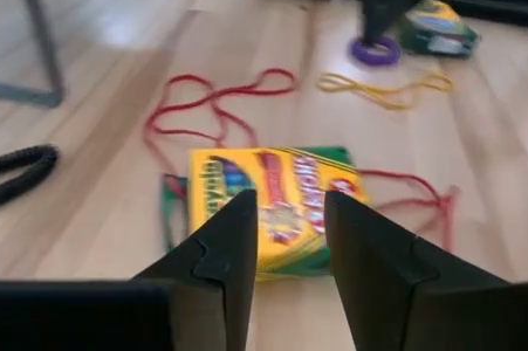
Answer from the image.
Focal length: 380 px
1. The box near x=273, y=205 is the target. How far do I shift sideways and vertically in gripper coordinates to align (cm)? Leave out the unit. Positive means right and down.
-0.3, 4.2
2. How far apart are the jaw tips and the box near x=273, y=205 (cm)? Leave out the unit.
8.9
